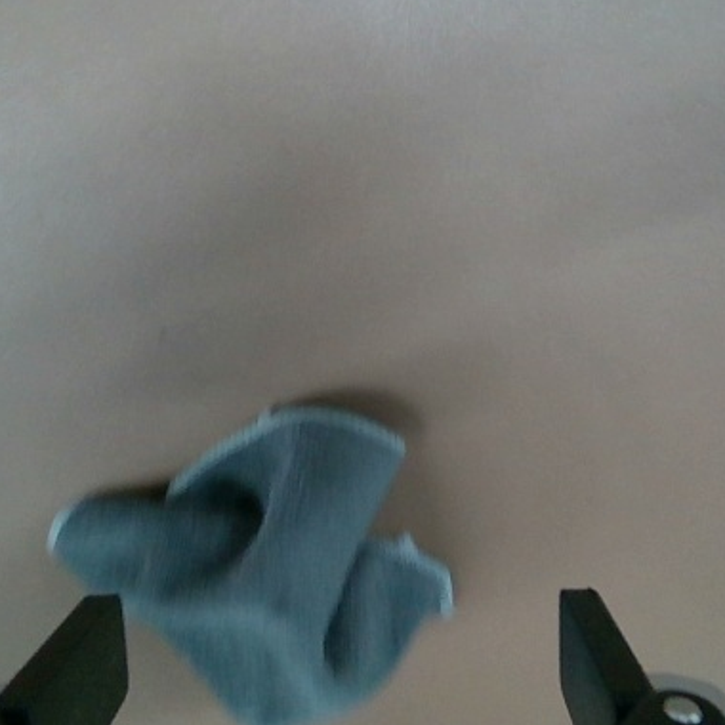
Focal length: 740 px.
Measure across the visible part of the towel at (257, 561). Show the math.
Actual size: about 13.2 cm
Endpoints: (206, 454), (333, 719)
Apparent size = sqrt((333 - 206)^2 + (719 - 454)^2) = 294 px
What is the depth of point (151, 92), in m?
0.27
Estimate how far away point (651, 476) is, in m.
0.34
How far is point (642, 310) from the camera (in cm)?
30.6
